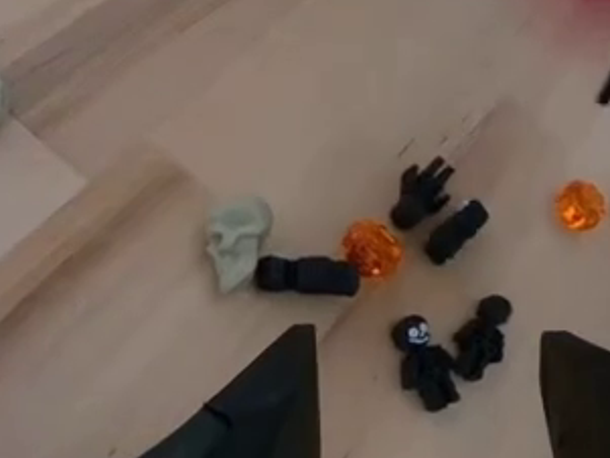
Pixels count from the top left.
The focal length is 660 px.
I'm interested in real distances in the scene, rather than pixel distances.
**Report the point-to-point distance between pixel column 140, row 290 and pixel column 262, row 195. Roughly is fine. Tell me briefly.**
My estimate is 6 centimeters.

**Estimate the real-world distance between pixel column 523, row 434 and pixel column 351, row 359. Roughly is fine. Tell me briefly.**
roughly 8 centimeters

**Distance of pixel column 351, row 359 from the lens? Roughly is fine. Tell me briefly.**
I'd estimate 23 centimeters.

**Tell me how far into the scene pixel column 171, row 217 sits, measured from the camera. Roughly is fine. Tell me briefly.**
The camera is 23 centimeters from pixel column 171, row 217.

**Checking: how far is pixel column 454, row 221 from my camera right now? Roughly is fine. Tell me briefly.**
It's 25 centimeters away.

